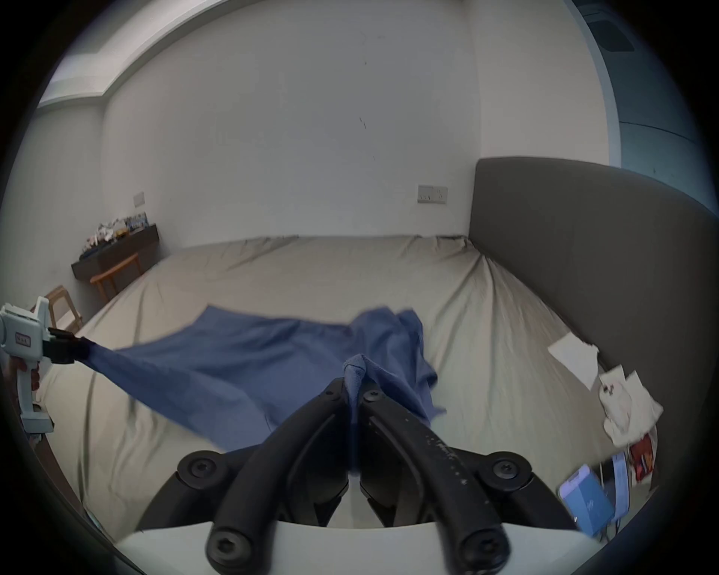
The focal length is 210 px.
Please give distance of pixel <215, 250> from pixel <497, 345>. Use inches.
56.2 in

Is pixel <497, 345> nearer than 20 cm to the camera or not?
no

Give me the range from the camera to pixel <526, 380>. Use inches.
13.0 in

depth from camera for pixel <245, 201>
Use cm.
110.5 cm

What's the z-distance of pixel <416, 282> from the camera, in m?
0.710 m

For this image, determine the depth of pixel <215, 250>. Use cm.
109.2 cm

